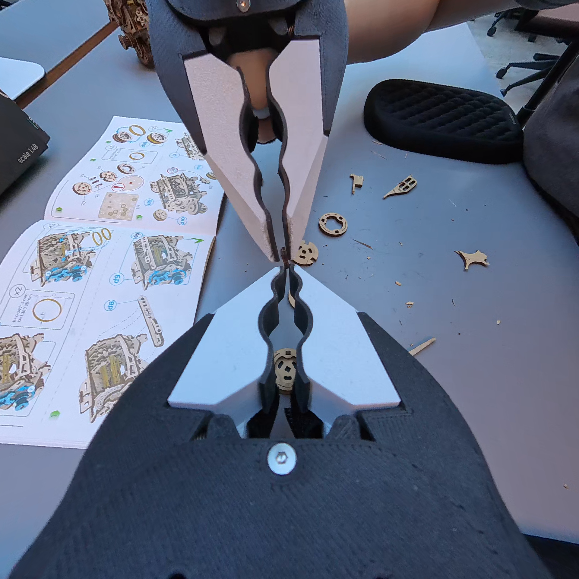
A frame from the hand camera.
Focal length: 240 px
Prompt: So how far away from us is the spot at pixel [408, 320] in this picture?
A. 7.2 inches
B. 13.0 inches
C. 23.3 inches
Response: A.

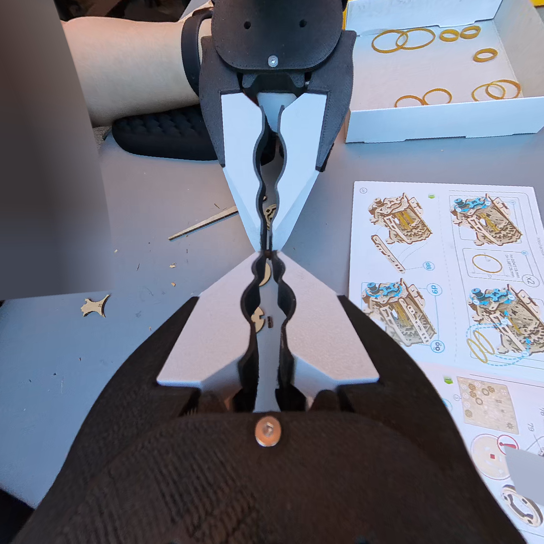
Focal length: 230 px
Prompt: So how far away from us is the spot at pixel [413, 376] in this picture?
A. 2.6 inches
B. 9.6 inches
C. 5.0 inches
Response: A.

